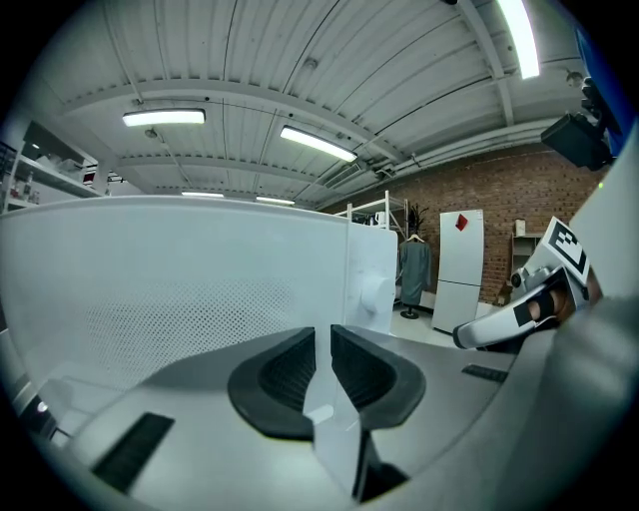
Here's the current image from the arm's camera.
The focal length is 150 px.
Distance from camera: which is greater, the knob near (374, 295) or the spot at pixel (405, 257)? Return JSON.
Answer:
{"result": "spot at pixel (405, 257)"}
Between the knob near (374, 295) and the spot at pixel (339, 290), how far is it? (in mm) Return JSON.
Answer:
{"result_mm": 40}
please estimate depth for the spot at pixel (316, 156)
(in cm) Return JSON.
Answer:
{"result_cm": 276.7}
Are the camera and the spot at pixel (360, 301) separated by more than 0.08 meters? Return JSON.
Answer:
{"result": true}
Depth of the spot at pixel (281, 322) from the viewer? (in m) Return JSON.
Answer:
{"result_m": 0.105}
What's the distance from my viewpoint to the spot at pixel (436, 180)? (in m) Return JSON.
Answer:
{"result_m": 2.095}
